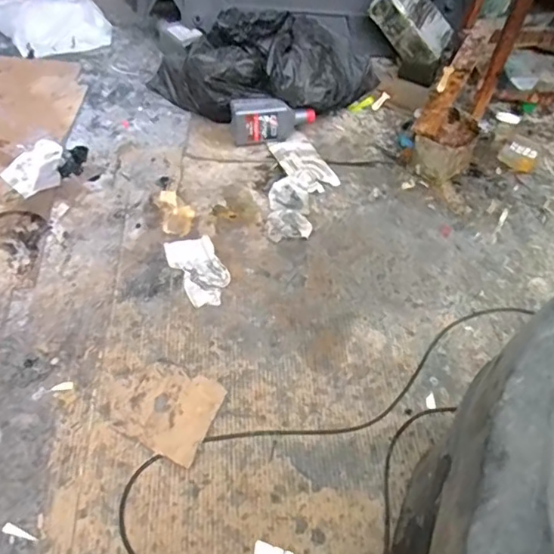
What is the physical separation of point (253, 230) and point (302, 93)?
1.362 ft

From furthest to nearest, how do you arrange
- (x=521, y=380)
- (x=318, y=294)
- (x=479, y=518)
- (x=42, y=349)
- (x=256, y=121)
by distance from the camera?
1. (x=256, y=121)
2. (x=318, y=294)
3. (x=42, y=349)
4. (x=521, y=380)
5. (x=479, y=518)

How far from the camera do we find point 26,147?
1.370m

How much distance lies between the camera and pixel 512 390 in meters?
0.489

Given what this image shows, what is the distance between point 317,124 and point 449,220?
1.594 feet

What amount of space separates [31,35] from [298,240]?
1156mm

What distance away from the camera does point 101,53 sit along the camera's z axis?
5.650 feet

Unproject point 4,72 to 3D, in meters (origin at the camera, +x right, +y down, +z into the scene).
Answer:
(-0.820, -0.615, 1.647)

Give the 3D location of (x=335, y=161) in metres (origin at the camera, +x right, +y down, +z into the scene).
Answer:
(0.157, -0.306, 1.416)

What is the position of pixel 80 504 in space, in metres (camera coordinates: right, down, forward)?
(-0.305, 0.354, 0.839)

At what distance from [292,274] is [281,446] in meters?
0.388

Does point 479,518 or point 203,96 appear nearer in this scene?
point 479,518

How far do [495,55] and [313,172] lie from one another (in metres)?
0.571

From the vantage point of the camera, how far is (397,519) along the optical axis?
33.00 inches

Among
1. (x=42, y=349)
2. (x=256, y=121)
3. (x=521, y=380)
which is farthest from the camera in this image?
(x=256, y=121)

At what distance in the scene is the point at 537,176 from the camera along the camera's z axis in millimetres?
1413

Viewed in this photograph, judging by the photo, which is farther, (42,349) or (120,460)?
(42,349)

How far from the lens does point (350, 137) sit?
59.31 inches

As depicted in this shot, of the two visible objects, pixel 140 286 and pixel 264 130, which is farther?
pixel 264 130

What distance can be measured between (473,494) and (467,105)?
1.401m

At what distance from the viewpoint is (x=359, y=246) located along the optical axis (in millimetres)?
1231

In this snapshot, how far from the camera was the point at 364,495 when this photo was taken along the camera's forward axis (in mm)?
871

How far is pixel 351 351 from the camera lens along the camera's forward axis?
103.5cm
